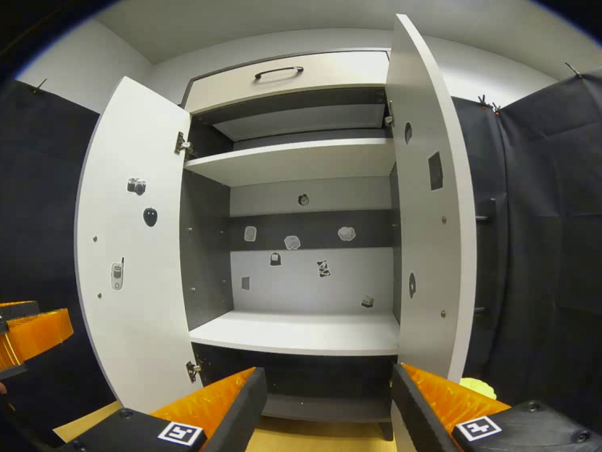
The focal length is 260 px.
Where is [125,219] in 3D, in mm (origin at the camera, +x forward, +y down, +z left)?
(386, -25, 319)

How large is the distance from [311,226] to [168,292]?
1.448ft

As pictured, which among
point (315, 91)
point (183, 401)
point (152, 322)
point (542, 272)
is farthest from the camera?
point (542, 272)

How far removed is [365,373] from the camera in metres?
0.624

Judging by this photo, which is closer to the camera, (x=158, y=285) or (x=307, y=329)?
(x=158, y=285)

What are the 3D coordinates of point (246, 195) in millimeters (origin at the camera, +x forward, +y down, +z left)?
(799, -113, 175)

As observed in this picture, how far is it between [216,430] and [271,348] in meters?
0.436

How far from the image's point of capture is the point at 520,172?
0.789 m

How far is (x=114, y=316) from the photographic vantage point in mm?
326

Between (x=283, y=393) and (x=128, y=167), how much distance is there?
2.306ft

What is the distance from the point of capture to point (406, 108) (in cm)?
31.5

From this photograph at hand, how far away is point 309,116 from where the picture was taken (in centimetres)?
67.1

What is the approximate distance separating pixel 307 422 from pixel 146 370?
461 mm

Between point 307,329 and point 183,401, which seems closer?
point 183,401

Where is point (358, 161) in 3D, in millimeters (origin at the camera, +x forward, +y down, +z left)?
(592, -180, -134)

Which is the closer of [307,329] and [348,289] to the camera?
[307,329]

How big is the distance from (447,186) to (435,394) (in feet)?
0.605

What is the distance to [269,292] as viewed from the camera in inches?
29.61

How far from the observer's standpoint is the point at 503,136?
0.892 m

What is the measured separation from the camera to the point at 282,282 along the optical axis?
0.747 meters

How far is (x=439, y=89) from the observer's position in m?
0.183

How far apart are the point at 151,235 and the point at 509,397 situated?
1.447m

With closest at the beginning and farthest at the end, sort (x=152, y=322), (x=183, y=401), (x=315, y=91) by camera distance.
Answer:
(x=183, y=401), (x=152, y=322), (x=315, y=91)
